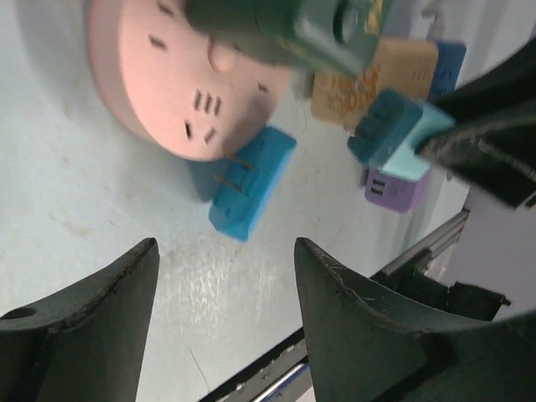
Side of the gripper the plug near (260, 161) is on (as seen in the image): right
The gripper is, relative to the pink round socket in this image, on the right.
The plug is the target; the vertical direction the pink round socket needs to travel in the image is down.
